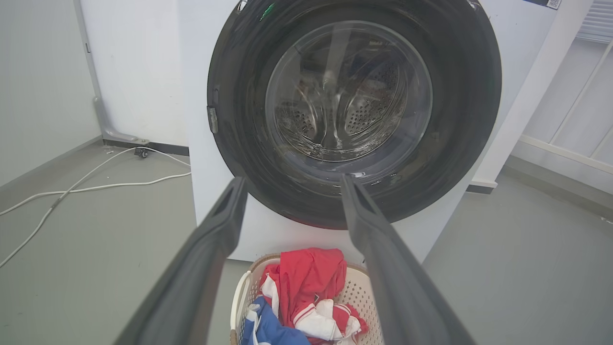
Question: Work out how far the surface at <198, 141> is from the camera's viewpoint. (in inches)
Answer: Approx. 19.0 in

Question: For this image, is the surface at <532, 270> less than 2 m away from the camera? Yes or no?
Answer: Yes

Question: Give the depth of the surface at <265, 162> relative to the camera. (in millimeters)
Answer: Approx. 473 mm

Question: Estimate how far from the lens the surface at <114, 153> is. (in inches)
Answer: Approx. 43.9 in

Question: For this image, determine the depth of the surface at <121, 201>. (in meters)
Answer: Approx. 0.853 m

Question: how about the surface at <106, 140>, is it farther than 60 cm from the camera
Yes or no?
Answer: Yes

